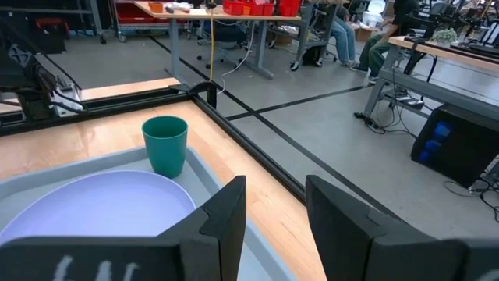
What's the sideways correction so the jaws line up with the cup?
[A] 17.4 cm right
[B] 17.4 cm left
[B]
how far left or right do the fingers have to go to be in line with the plate at 117,203
[A] 23.2 cm left
[B] 23.2 cm right
[A]
How far does the tray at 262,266 sit from the gripper fingertips?
[A] 29.7 cm
[B] 10.4 cm
[C] 50.2 cm
[D] 17.6 cm
[A]
Going by the picture from the wrist, should the gripper shift up or shift down to point at the plate at 117,203?
[A] up
[B] down
[B]
The cup: still ahead of the fingertips after they advance 20 cm in the direction they face?
[A] Yes
[B] No
[A]
How far forward until the jaws are level with the plate at 117,203?
[A] 55.1 cm
[B] 11.9 cm
[C] 25.7 cm
[D] 118.3 cm
[C]
